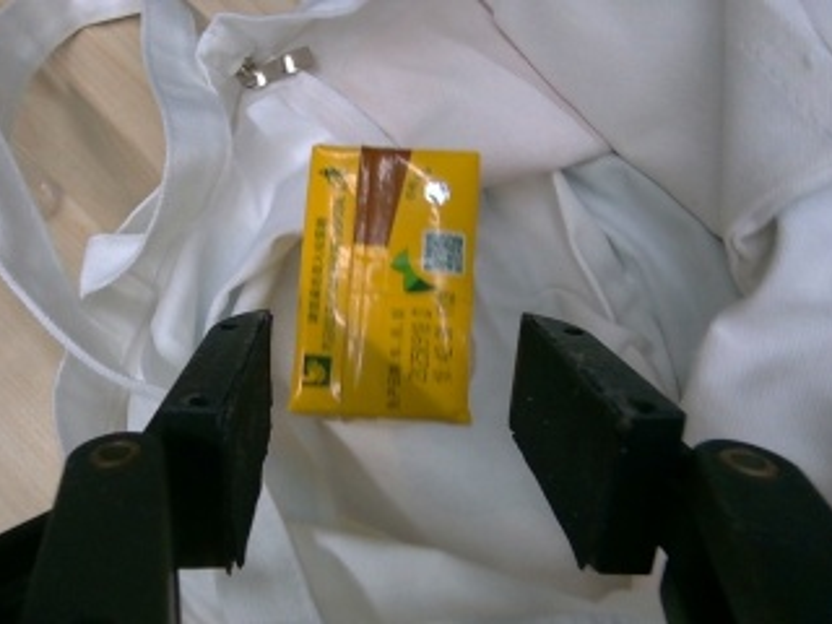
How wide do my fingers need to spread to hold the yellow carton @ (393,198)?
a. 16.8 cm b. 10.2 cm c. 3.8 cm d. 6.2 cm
c
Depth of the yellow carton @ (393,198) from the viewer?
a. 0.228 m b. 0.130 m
b
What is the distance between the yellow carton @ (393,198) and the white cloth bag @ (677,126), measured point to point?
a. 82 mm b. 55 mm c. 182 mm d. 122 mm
d
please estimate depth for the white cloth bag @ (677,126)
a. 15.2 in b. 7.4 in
b
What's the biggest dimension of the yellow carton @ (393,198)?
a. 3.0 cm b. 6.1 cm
b
